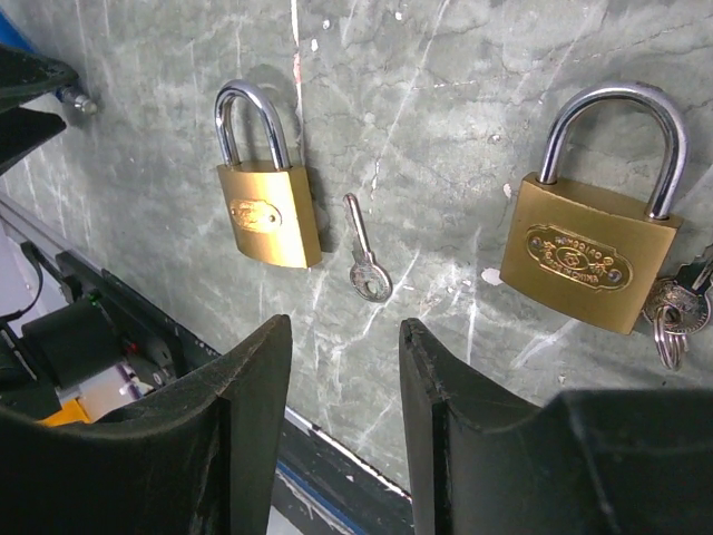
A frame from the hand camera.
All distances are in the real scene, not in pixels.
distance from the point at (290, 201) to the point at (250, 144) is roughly 4.2cm
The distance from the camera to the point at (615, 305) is 11.7cm.
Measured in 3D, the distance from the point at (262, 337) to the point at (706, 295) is 10.7cm.
